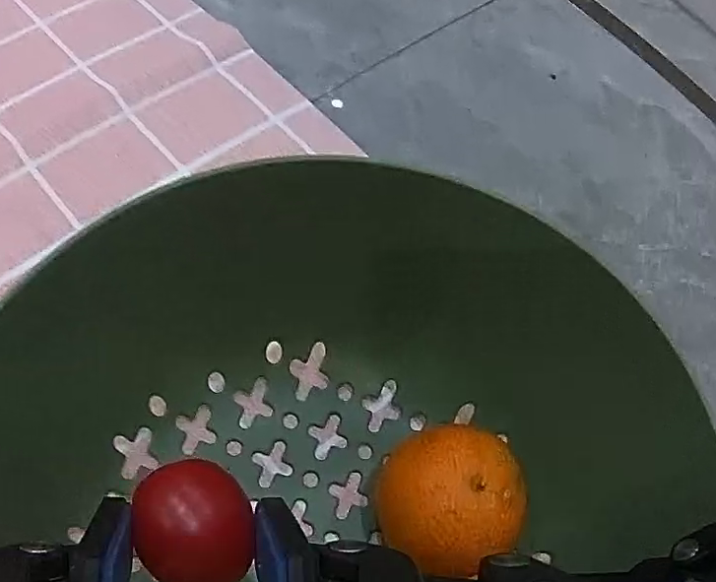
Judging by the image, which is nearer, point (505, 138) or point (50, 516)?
point (50, 516)

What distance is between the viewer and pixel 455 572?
199 millimetres

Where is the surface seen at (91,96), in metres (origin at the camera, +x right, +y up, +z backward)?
(-0.111, 0.085, -0.292)

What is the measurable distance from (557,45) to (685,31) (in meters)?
0.330

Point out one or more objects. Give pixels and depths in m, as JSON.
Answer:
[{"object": "small red fruit", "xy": [195, 523], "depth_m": 0.138}, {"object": "green colander", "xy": [542, 296], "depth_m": 0.207}]

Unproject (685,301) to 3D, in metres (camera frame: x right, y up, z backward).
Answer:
(0.412, -0.007, -0.852)

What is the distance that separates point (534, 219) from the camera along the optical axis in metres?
0.196

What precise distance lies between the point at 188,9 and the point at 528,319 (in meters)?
0.225

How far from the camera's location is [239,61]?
31.7 cm

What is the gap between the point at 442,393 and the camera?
244mm

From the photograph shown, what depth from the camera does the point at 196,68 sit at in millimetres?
310

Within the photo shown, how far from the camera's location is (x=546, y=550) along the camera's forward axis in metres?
0.226

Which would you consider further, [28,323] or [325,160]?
[325,160]

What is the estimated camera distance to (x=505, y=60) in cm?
99.2

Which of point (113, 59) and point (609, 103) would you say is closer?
point (113, 59)

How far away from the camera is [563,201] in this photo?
0.881m

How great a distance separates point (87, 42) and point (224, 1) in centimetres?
69.4
